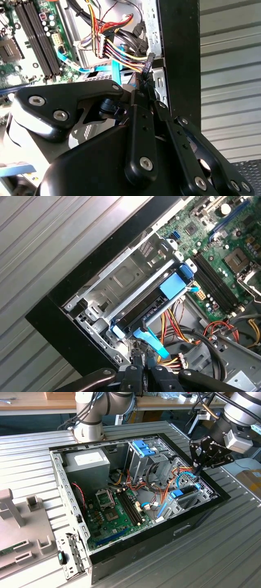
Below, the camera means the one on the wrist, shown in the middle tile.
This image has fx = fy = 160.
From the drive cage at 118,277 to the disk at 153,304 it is 17 cm.
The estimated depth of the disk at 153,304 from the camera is 20 cm.
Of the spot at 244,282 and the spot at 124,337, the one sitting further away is the spot at 244,282.
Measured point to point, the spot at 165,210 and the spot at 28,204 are 31 cm apart.
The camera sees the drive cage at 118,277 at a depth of 35 cm.
